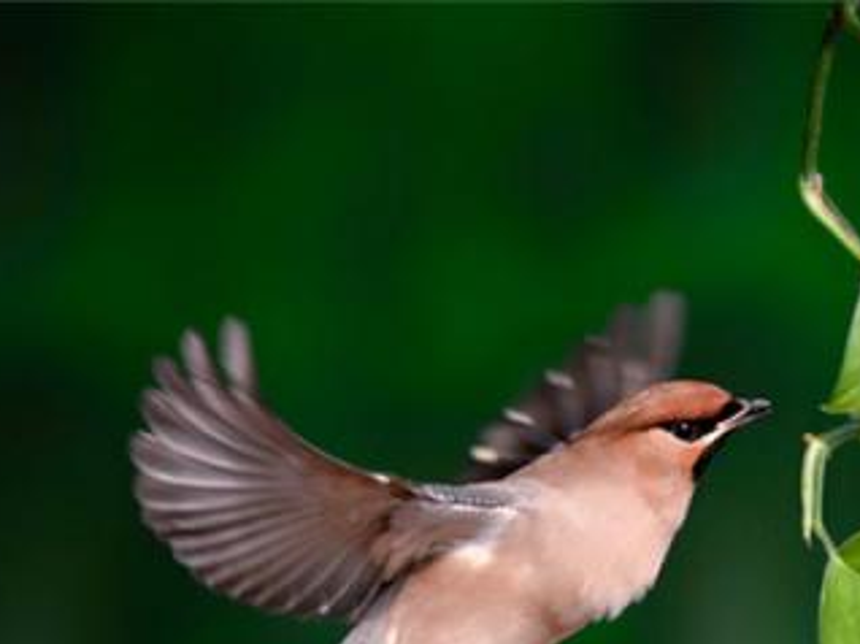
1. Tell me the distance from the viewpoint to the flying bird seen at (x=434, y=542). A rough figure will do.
Roughly 92 cm
